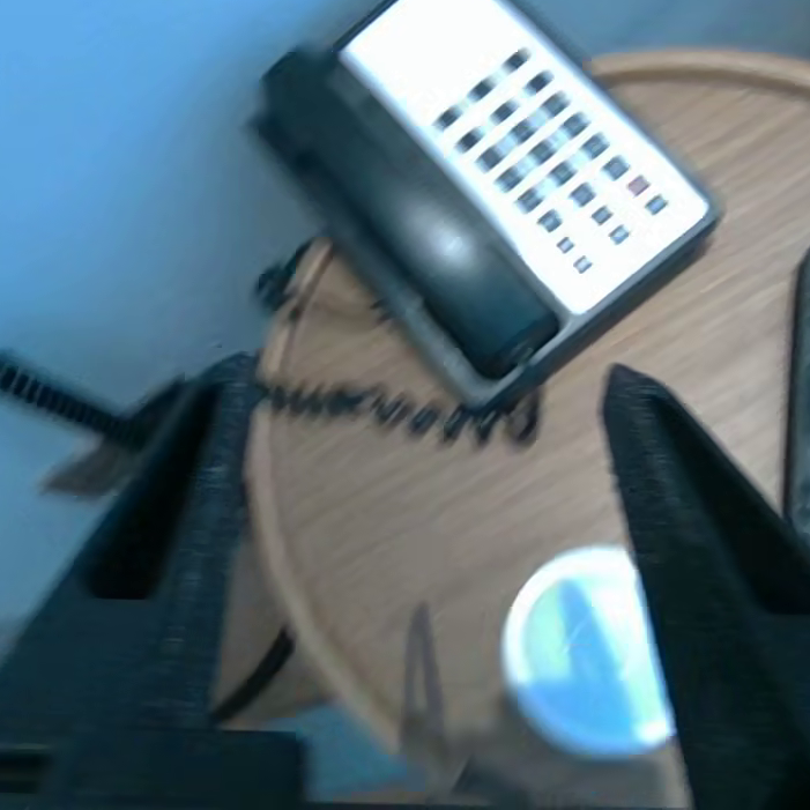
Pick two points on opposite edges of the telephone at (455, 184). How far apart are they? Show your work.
Real size: about 15.5 cm
Opposite edges: (352, 268), (588, 77)
Apparent size = sqrt((588 - 352)^2 + (268 - 77)^2) = 304 px
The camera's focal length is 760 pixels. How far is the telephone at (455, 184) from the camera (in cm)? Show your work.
Distance = focal length * real size / apparent size = 760 * 15.5 / 304 = 38.8 cm
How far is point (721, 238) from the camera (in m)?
0.388
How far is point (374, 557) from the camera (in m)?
0.406
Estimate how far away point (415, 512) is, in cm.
40.6
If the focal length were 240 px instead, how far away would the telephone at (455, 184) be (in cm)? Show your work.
Distance = focal length * real size / apparent size = 240 * 15.5 / 304 = 12.2 cm
